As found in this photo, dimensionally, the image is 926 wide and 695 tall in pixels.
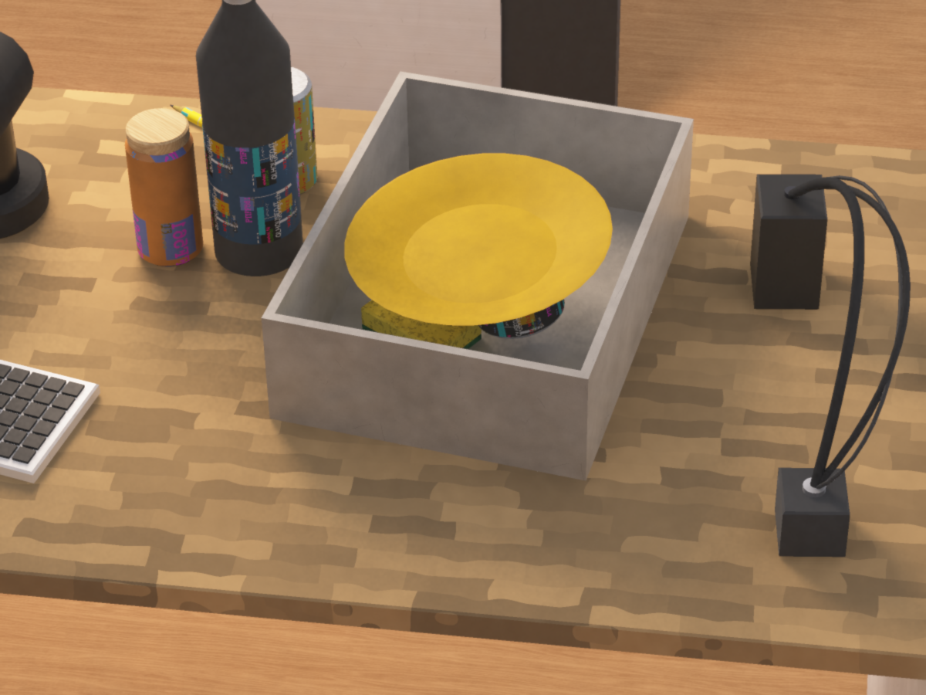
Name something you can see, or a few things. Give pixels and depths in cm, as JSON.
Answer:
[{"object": "plate", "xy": [478, 239], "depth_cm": 245.0}]

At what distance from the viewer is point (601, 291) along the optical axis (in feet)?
8.311

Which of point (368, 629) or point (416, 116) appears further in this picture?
point (368, 629)

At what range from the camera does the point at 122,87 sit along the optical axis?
4237 millimetres

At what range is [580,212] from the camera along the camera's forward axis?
2.447 meters

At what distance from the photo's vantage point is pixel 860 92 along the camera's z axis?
4.199 m

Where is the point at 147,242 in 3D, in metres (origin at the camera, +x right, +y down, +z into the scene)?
(-0.308, -0.102, 2.556)

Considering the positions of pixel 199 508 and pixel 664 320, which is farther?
pixel 664 320

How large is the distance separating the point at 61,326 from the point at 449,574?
0.504m

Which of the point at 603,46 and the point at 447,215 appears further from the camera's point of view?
the point at 603,46

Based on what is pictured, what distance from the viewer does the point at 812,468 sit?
89.17 inches

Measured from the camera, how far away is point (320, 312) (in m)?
2.468

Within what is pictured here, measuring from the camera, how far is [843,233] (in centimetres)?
260.2

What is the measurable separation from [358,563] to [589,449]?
0.767 ft

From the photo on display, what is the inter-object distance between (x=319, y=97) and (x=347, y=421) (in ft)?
5.986

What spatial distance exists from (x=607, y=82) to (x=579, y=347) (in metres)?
1.641

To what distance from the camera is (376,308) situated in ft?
8.120

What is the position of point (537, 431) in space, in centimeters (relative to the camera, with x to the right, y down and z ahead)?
(6.6, 7.4, 231.5)
